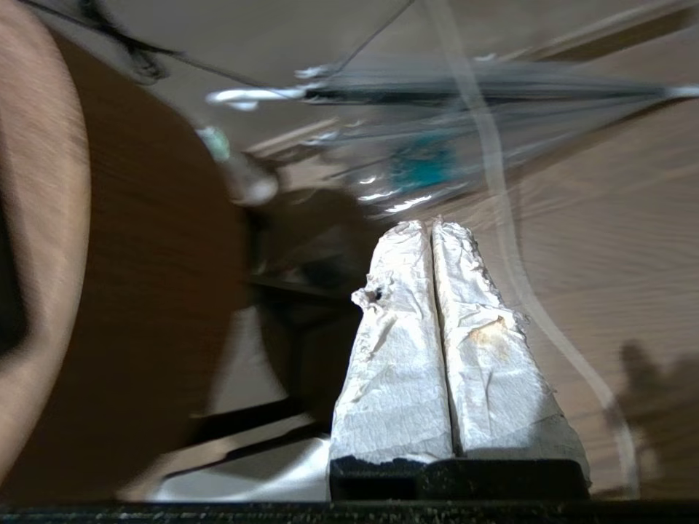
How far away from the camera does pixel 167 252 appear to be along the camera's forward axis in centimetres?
31.6

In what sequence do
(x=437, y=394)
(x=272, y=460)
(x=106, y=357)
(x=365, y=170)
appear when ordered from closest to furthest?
(x=437, y=394) < (x=106, y=357) < (x=272, y=460) < (x=365, y=170)

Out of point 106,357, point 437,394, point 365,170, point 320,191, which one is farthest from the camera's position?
point 320,191

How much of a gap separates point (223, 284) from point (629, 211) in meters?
0.638

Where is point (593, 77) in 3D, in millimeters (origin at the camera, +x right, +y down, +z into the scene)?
(353, -268, 648)

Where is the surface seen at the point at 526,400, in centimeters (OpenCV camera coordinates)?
(2.8, 2.2, 7.1)

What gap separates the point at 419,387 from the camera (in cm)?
7.5

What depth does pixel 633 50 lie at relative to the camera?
721 millimetres

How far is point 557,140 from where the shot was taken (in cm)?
69.9

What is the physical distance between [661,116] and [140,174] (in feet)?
2.478

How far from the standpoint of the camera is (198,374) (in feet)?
1.176

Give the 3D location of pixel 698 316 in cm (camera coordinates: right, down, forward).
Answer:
(52.4, 8.1, 65.4)

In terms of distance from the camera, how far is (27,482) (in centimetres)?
26.9

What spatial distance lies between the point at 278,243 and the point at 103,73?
0.614m

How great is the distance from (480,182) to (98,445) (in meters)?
0.622

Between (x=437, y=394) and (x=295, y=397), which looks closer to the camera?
(x=437, y=394)

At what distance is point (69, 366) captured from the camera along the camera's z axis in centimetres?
25.8

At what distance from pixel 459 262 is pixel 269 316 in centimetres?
82.2

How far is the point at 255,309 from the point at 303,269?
0.397ft

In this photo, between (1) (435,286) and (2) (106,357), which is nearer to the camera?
(1) (435,286)

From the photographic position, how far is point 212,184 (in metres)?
0.381

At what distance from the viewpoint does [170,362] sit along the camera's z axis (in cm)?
32.7

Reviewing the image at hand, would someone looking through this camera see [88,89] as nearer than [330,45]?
Yes
